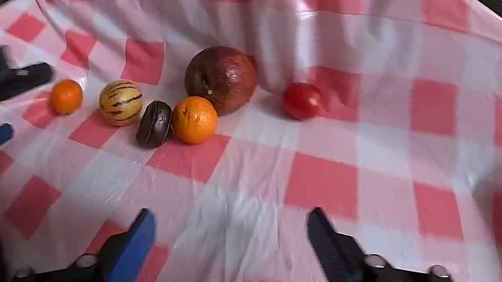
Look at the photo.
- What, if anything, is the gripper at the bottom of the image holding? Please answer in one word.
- Nothing
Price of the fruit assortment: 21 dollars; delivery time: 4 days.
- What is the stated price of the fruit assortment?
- 21 dollars
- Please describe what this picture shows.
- Several round fruits, including a large red-brown one, a small red one, two orange ones, a striped yellow one and a dark ridged one, rest on a red and white checked cloth in front of a robotic gripper.
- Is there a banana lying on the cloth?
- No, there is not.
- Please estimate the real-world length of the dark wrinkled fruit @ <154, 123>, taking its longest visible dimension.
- 1.6in
